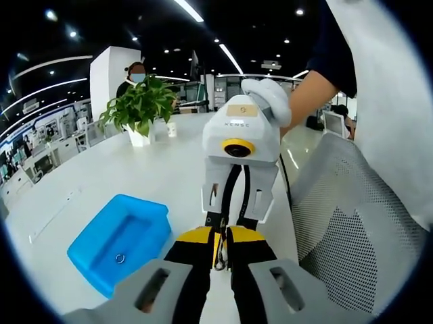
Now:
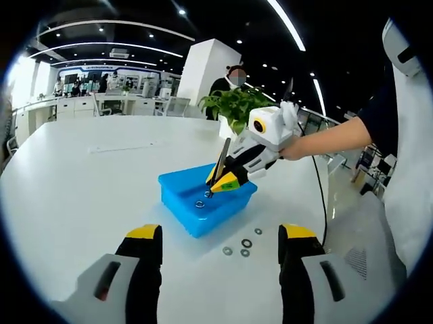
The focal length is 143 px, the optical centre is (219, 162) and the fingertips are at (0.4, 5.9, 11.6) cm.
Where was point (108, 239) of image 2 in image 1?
out of view
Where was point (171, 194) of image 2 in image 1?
[86, 266]
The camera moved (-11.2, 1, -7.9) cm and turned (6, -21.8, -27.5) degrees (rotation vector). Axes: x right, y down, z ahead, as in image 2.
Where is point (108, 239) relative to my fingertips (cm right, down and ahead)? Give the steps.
In image 1: out of view, so can't triangulate
Depth by eye ≈ 13.6 cm
Right of the camera ≈ -15.9 cm
Down from the camera ≈ 11.0 cm
Offset = (right, down, depth) - fingertips = (-15.9, 11.0, 13.6) - (0.4, 5.9, 11.6) = (-16.3, 5.1, 2.0) cm
Would the fingertips close on that exact spot? no
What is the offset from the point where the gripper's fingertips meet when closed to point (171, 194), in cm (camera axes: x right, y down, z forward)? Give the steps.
In image 1: (86, 266)
Lens distortion: too large to triangulate
Depth by eye ≈ 20.6 cm
Right of the camera ≈ -7.3 cm
Down from the camera ≈ 4.9 cm
Offset = (right, down, depth) - fingertips = (-7.3, 4.9, 20.6) - (0.4, 5.9, 11.6) = (-7.7, -1.0, 9.0) cm
Would the fingertips close on that exact spot? no
